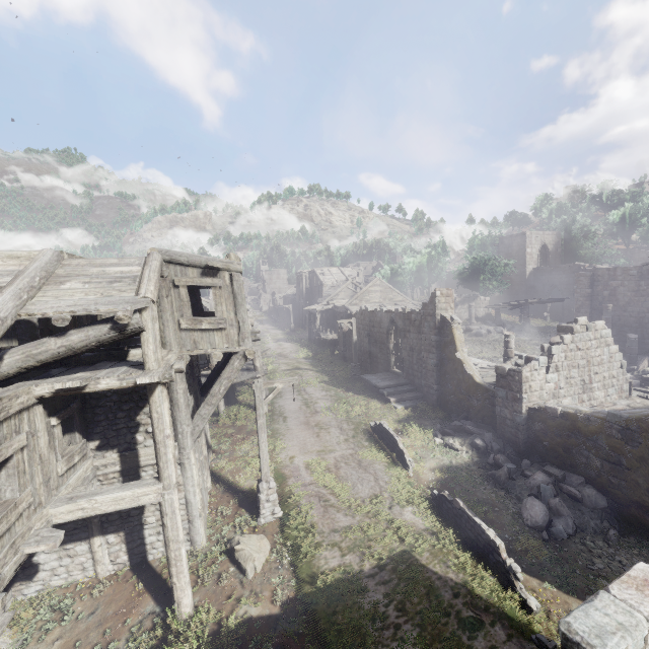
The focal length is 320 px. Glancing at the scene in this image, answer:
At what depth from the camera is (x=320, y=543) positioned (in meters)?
9.91

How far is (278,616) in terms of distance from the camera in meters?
8.20

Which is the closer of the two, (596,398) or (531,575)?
(531,575)

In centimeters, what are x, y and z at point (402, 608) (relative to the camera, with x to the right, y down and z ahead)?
(192, 704, 803)

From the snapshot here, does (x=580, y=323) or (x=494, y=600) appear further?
(x=580, y=323)

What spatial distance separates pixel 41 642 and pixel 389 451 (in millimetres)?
12169

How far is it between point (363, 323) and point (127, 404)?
20.7m

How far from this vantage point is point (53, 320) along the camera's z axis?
261 inches

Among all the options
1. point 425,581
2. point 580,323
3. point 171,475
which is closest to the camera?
point 171,475

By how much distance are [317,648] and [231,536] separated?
165 inches

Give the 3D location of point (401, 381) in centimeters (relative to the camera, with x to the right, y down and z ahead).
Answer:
(512, 383, 2170)

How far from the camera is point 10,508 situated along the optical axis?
5.95 metres

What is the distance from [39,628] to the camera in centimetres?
827

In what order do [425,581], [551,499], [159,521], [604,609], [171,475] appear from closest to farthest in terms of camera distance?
[604,609] < [171,475] < [425,581] < [159,521] < [551,499]

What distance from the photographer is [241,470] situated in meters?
13.7

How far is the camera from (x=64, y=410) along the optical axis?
7.90 metres

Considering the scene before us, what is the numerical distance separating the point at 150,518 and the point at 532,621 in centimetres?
1037

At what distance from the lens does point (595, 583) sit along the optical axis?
28.5 ft

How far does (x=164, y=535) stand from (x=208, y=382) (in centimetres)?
606

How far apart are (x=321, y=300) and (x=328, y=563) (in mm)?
41148

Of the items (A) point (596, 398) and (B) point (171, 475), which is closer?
(B) point (171, 475)

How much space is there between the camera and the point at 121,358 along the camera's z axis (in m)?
9.26

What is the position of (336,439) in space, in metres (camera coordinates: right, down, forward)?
(0.56, 5.56, 15.69)
